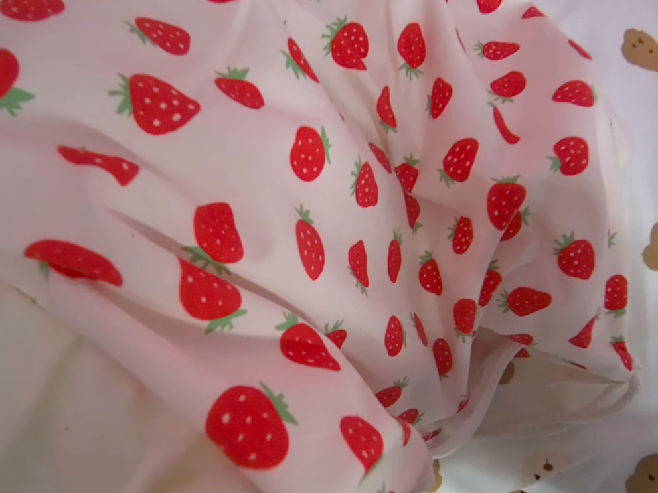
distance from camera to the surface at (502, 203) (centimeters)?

around 19.5 cm

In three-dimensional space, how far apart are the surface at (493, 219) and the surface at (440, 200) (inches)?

around 1.0 in

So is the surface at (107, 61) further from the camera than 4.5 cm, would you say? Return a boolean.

true

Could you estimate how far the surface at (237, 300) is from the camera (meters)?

around 0.104 m

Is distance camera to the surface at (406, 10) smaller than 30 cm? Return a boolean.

true

